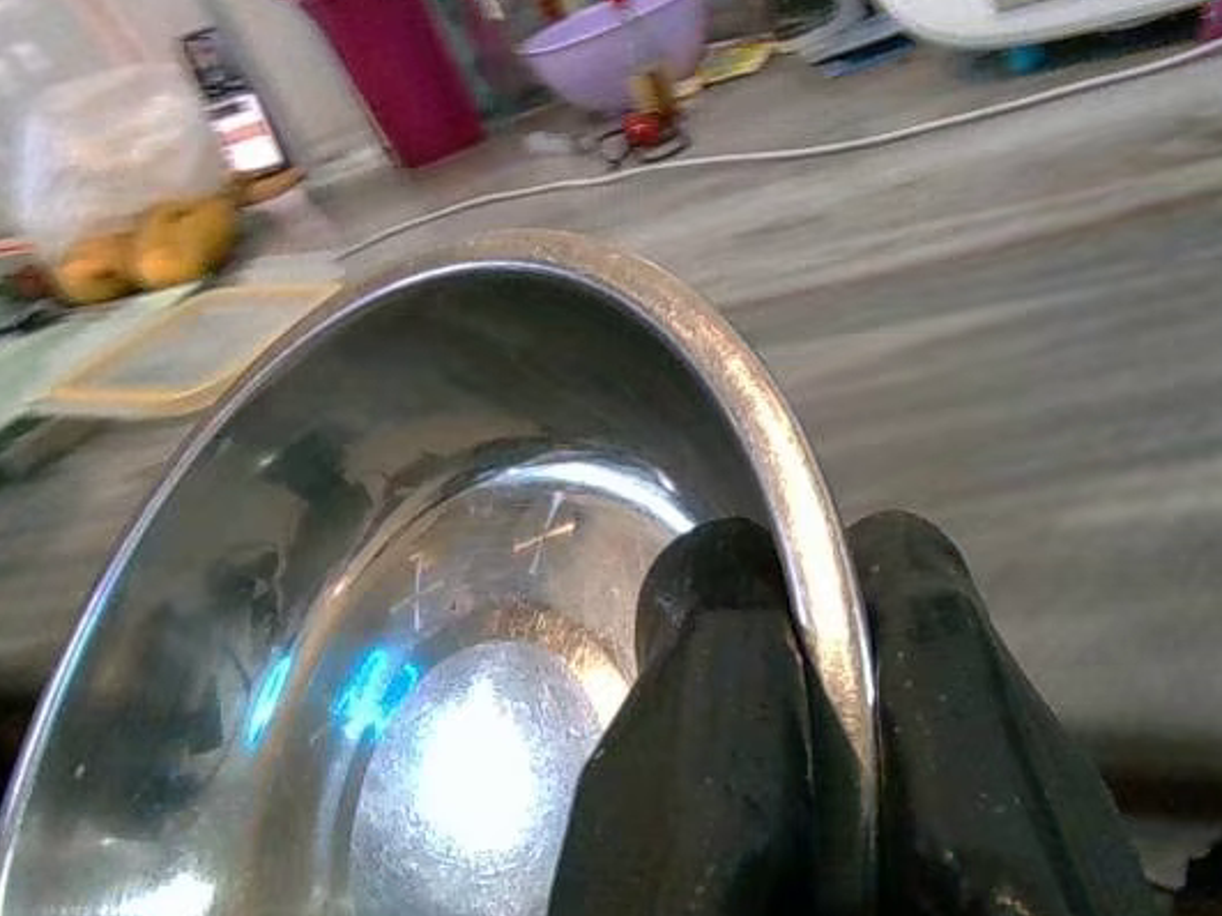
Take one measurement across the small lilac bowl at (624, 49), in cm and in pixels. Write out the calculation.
Physical size: about 11.5 cm
Opposite edges: (550, 87), (705, 9)
Apparent size = sqrt((705 - 550)^2 + (87 - 9)^2) = 174 px
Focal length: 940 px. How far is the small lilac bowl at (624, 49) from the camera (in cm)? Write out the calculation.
Depth = focal length * physical size / apparent size = 940 * 11.5 / 174 = 62.1 cm
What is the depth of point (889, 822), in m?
0.063
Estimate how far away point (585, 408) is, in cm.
13.9
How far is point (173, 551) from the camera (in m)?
0.154
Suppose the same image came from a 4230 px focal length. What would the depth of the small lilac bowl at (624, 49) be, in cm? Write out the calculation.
Depth = focal length * physical size / apparent size = 4230 * 11.5 / 174 = 279.6 cm
